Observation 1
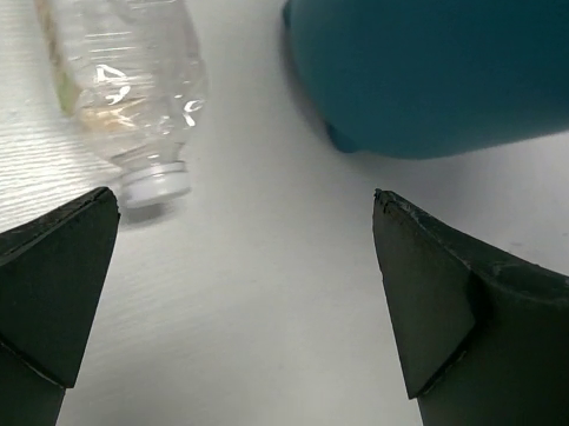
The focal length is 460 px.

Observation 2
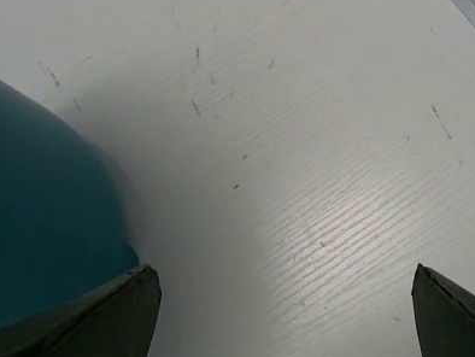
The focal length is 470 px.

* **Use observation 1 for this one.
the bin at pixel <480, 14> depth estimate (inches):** 8.5
